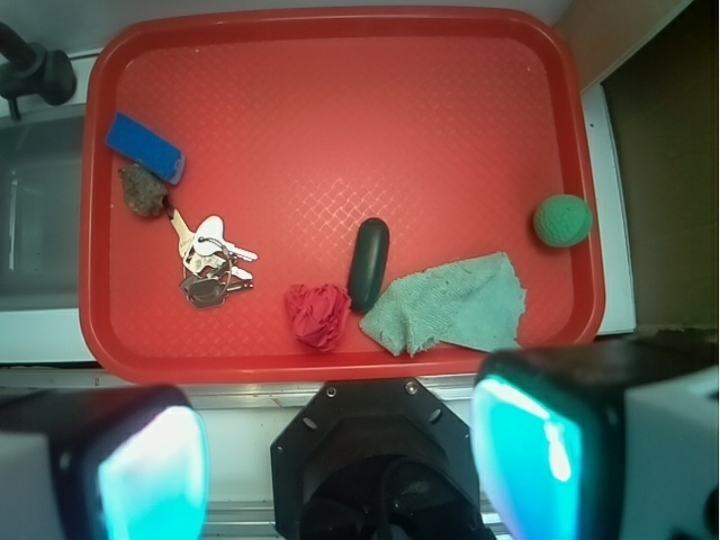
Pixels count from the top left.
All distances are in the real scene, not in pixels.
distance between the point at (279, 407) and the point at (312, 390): 2.8 cm.
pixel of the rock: (144, 189)
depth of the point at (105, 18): 28.7 cm.
